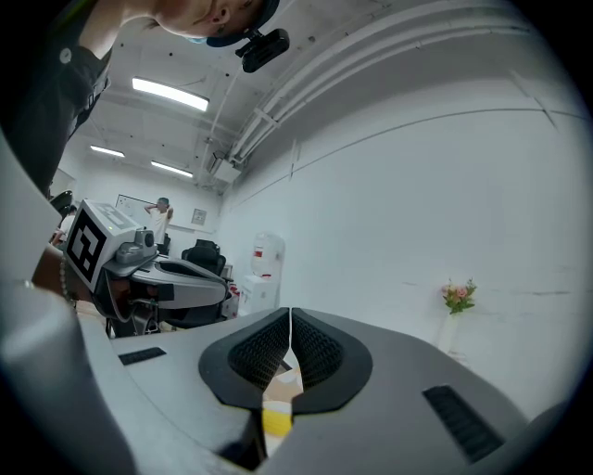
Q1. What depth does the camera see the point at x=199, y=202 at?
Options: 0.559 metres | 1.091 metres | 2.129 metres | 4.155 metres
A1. 4.155 metres

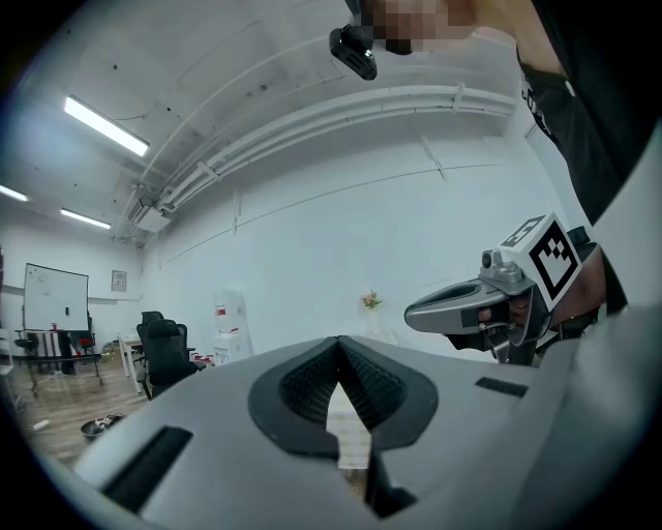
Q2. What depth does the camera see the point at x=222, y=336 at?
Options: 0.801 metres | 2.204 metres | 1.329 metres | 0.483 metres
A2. 1.329 metres

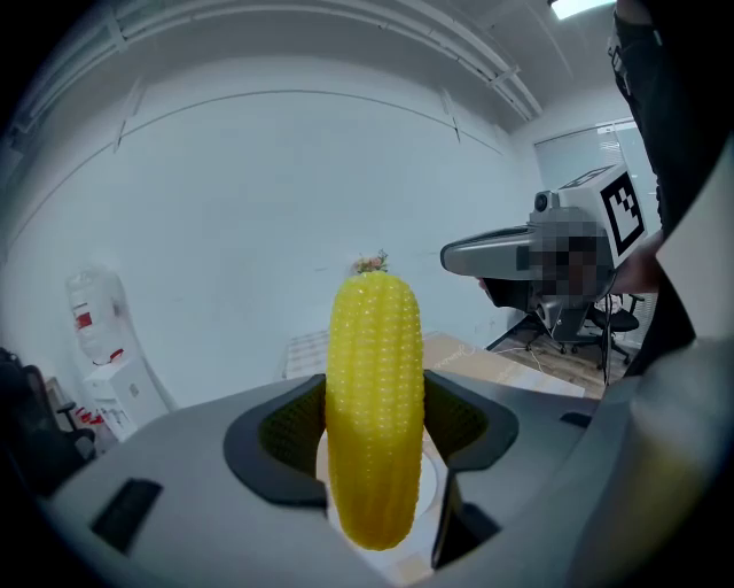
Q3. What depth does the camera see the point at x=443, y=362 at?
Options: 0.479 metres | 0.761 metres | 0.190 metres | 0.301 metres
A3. 0.479 metres

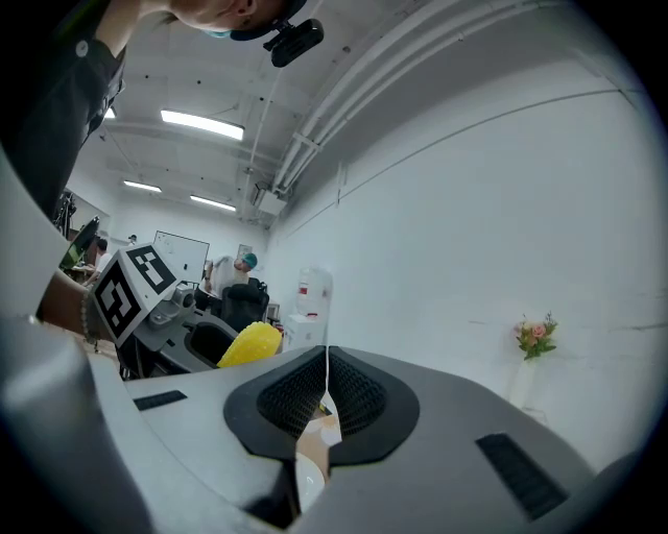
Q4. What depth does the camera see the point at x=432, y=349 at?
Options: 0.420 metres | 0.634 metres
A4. 0.634 metres

